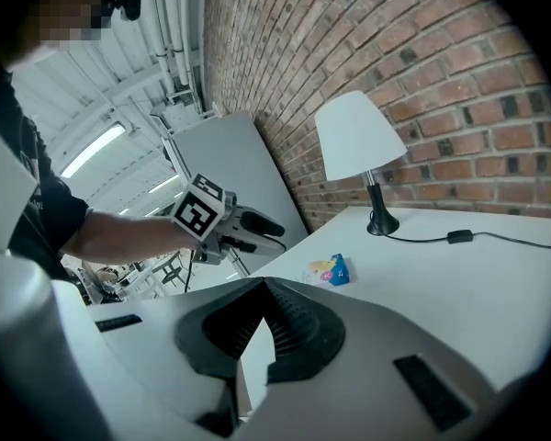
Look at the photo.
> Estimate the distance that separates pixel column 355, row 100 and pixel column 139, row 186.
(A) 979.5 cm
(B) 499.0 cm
B
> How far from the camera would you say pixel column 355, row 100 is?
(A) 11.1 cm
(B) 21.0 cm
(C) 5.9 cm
B
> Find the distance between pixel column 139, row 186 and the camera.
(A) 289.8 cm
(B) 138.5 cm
A
